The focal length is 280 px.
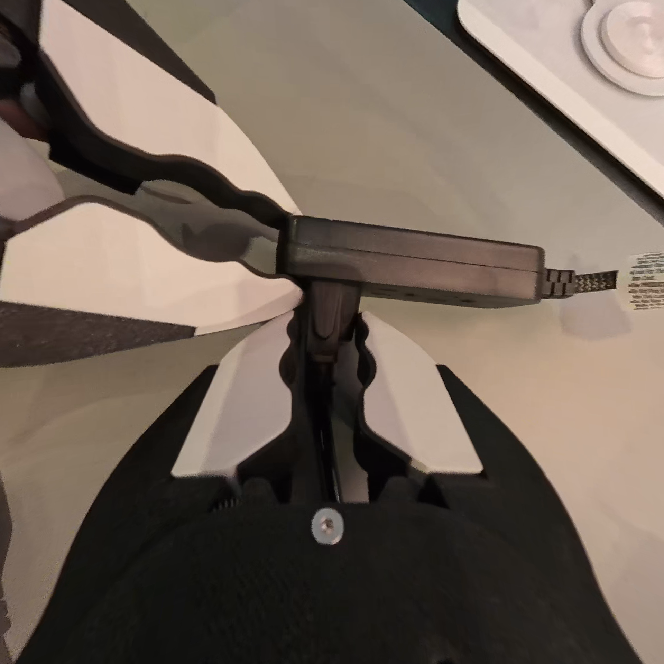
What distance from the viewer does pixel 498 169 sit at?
175 millimetres

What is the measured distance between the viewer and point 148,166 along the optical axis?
0.081m

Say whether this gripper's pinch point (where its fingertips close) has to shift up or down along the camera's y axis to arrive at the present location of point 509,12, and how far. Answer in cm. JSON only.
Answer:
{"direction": "up", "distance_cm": 21.9}

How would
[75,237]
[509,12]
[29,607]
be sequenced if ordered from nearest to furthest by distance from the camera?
[75,237], [29,607], [509,12]

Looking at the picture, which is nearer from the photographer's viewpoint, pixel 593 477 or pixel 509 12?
pixel 593 477

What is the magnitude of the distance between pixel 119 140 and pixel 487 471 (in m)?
0.122

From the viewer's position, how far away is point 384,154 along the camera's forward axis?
0.171m

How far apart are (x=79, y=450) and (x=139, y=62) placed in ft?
0.497

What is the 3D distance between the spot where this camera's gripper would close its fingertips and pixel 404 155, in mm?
116

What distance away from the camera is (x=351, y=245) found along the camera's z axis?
111 millimetres

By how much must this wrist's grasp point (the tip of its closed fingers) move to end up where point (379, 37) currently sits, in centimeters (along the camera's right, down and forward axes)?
(3.3, -19.3, 4.3)

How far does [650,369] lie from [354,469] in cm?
17.4

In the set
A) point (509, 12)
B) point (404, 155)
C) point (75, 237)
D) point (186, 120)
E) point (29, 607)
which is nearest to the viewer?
point (75, 237)

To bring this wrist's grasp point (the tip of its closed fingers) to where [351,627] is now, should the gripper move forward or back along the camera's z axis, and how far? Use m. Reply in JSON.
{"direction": "back", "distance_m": 0.106}

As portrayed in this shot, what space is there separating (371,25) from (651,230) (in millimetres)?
226

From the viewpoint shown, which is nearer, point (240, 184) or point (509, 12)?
point (240, 184)

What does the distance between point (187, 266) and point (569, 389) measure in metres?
0.191

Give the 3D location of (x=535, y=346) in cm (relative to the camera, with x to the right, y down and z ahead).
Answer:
(11.2, 0.8, 15.4)

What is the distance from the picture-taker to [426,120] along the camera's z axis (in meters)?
0.178

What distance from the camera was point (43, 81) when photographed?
6.5 cm

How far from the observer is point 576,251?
0.549ft

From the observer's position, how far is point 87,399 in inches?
5.20

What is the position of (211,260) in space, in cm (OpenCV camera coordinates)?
(-3.8, -2.2, 8.7)

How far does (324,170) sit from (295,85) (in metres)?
0.063

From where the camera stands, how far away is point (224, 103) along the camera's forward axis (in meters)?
0.170

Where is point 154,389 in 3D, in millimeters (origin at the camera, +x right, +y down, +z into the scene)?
(-87, 28, 135)

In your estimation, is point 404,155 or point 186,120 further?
point 404,155
